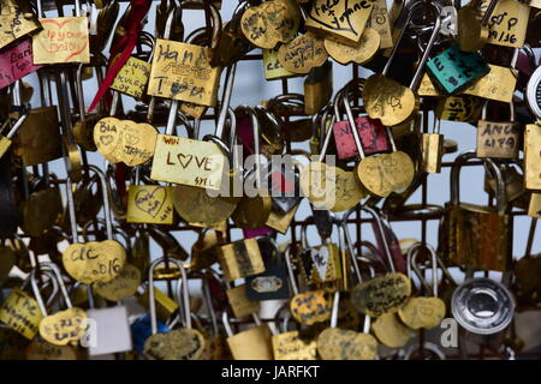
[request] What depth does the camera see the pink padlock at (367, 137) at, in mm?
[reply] 777 mm from the camera.
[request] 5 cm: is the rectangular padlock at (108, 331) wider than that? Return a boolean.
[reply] False
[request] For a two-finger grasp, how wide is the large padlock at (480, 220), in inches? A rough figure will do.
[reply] 2 in or so.
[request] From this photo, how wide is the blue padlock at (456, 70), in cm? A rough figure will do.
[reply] 4 cm, roughly.
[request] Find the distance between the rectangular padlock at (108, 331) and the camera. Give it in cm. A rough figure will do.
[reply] Approximately 84 cm.
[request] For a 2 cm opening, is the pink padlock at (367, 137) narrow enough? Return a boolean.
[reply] False
